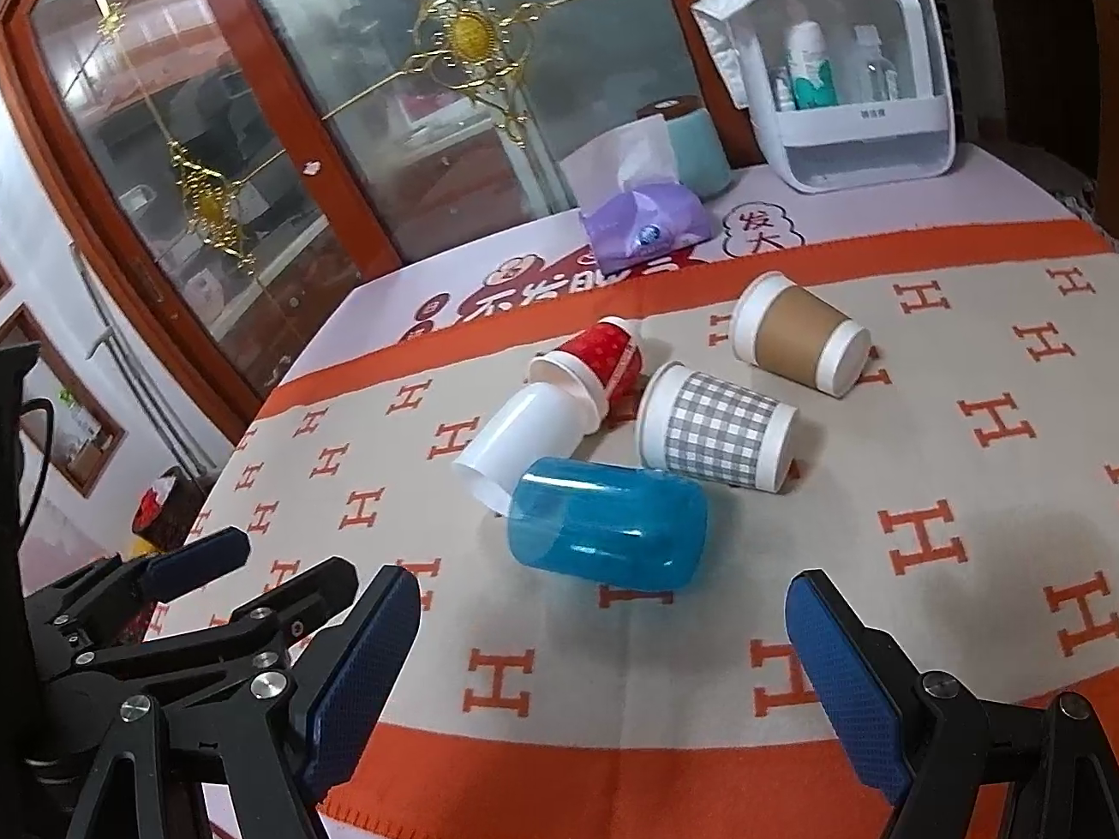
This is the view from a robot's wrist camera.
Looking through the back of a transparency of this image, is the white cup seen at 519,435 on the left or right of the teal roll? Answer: right
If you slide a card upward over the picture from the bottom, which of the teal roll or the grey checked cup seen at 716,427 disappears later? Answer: the teal roll
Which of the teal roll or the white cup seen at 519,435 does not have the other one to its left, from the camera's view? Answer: the white cup
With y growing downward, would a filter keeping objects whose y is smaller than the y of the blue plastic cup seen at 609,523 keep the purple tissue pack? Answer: yes
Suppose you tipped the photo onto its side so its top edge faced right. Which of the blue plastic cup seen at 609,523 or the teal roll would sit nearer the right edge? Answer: the teal roll
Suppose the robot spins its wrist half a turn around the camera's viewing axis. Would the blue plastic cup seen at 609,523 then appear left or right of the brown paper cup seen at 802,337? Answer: right
